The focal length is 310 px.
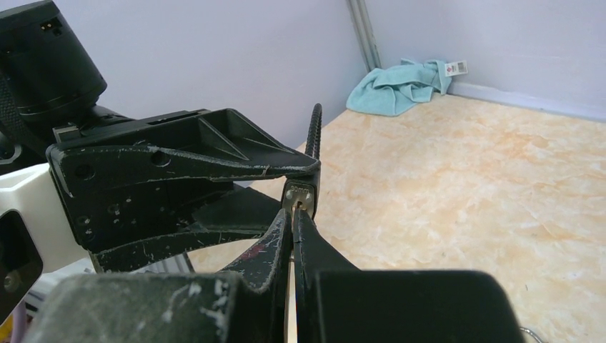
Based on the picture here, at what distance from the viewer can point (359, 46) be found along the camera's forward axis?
894 millimetres

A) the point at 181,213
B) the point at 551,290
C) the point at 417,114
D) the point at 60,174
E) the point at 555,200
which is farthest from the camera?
the point at 417,114

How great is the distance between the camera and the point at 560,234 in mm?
417

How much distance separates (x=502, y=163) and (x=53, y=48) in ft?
2.020

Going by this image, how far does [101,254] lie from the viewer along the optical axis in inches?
6.28

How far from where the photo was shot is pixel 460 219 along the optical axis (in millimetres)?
491

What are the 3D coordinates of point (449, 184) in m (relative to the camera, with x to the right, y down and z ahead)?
(0.262, 0.020, 0.549)

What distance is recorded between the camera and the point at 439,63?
2.415 feet

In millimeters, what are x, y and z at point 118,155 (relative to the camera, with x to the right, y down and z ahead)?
(-88, -9, 145)

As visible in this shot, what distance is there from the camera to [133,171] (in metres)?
0.151

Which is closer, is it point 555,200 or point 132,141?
point 132,141

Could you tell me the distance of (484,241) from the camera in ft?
1.480

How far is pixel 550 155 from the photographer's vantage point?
1.678ft

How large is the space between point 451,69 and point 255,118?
0.489 m

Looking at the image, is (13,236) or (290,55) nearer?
(13,236)

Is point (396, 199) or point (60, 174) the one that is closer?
point (60, 174)

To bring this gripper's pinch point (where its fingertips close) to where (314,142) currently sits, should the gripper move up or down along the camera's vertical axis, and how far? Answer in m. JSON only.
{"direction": "up", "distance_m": 0.041}

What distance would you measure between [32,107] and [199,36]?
1.715 feet

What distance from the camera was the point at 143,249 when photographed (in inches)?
6.71

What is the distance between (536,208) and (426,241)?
0.165 m

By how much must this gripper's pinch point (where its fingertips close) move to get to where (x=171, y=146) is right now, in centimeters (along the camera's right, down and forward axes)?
(-7.1, -3.6, 2.8)

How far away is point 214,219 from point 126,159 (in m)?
0.059

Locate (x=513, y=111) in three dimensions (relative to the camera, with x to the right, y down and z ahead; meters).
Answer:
(0.425, -0.125, 0.619)

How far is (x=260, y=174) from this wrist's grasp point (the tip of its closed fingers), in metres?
0.029

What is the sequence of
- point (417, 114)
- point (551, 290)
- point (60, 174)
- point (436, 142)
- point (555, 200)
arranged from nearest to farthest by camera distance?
point (60, 174)
point (551, 290)
point (555, 200)
point (436, 142)
point (417, 114)

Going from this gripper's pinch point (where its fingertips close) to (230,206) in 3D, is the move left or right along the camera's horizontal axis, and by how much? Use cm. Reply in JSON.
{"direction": "left", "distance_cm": 4.2}

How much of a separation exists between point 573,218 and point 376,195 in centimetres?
29.4
